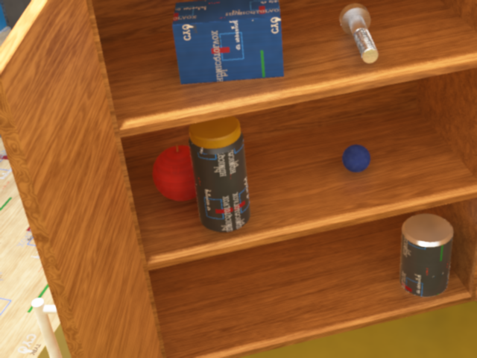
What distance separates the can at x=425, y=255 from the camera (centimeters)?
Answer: About 111.8 centimetres
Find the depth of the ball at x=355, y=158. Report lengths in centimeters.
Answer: About 107.6 centimetres
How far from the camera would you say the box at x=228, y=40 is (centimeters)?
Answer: About 89.9 centimetres
